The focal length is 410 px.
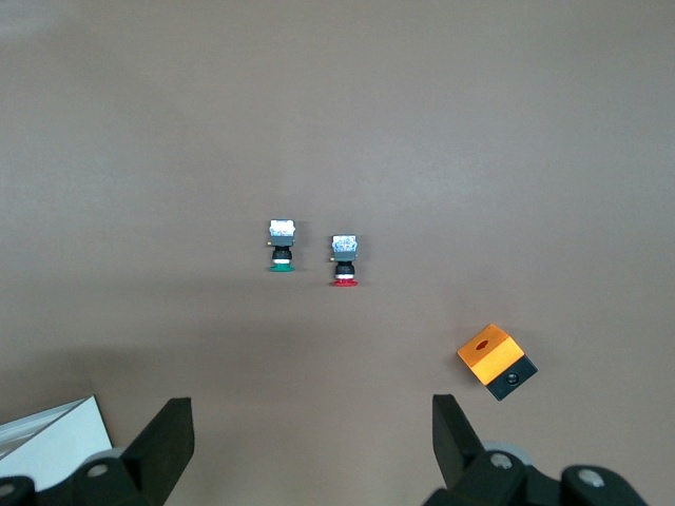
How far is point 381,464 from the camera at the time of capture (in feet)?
2.19

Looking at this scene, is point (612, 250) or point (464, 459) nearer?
point (464, 459)

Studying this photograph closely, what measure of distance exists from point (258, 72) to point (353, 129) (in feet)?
0.54

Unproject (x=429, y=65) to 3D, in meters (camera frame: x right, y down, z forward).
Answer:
(0.132, -0.278, 0.597)

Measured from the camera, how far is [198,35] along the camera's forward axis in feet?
1.97

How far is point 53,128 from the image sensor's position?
62.0 centimetres

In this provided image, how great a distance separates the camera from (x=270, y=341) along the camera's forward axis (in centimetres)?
64.8

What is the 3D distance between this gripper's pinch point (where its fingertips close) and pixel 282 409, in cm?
53.8

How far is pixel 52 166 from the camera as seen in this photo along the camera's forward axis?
626 mm

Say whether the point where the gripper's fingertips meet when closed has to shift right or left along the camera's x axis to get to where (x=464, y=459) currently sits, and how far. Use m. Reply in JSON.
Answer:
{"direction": "right", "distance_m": 0.046}

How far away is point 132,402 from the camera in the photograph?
0.66m

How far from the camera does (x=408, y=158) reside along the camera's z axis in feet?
2.01

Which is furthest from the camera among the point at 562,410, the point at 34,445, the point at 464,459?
the point at 562,410

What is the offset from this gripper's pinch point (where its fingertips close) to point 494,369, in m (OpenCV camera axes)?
(0.224, 0.099, 0.399)

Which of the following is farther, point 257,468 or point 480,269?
point 257,468

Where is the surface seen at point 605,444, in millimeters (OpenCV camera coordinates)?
(430, 307, 654)

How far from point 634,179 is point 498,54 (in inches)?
10.95

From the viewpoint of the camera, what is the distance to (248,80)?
60.5 centimetres

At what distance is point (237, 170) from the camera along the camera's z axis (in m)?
0.62

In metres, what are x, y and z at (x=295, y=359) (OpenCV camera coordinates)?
(-0.070, 0.168, 0.651)

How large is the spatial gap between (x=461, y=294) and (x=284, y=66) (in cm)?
43.6

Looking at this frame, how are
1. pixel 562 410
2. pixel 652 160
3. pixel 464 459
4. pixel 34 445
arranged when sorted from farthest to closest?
1. pixel 562 410
2. pixel 652 160
3. pixel 34 445
4. pixel 464 459

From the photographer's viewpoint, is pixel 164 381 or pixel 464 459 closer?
pixel 464 459

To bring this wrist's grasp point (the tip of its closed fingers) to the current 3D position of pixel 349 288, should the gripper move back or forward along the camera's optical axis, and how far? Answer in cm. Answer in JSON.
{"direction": "forward", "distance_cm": 47.2}

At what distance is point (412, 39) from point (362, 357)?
487 mm

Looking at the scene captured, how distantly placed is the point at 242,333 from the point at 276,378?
0.302 ft

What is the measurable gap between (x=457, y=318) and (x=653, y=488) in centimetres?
43.1
